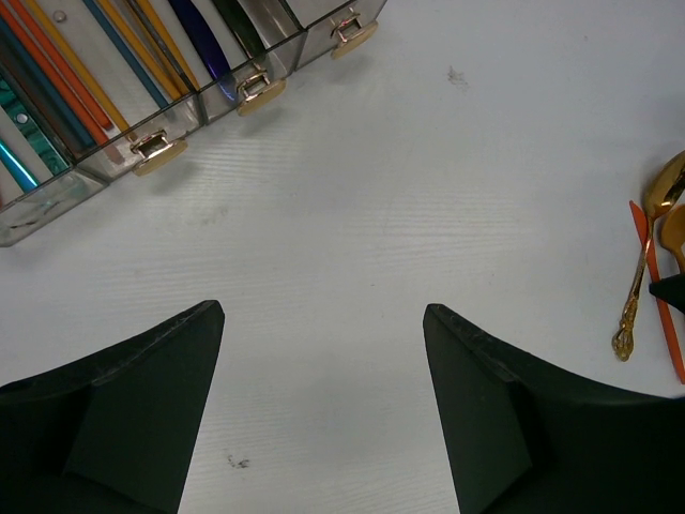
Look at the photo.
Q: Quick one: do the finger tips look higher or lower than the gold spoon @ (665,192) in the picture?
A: lower
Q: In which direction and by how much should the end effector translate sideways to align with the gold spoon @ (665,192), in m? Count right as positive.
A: +0.300
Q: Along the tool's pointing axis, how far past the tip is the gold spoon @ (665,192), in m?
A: 0.208
